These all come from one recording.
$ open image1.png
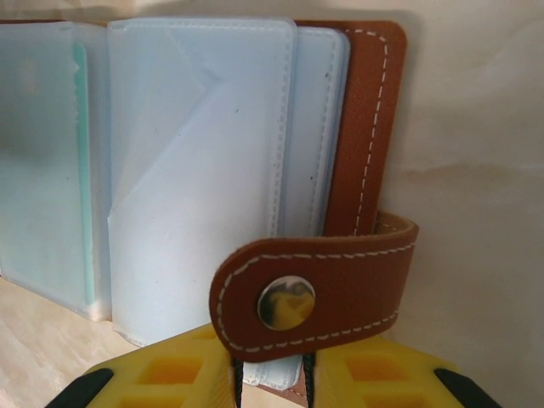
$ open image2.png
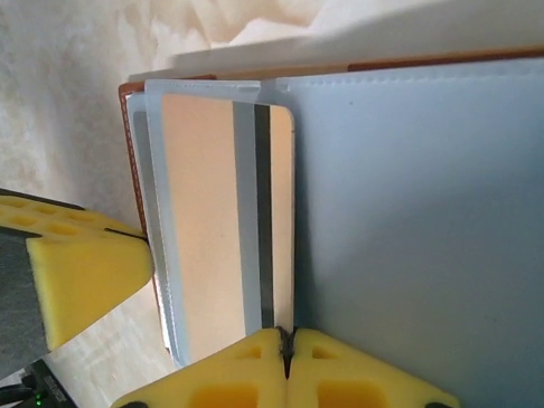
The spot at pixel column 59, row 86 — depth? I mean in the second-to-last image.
Its depth is about 10.0 centimeters.
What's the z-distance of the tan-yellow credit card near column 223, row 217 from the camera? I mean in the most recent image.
10.6 centimeters, roughly.
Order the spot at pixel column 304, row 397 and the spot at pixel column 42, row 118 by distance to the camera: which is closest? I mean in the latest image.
The spot at pixel column 304, row 397 is nearer the lens.
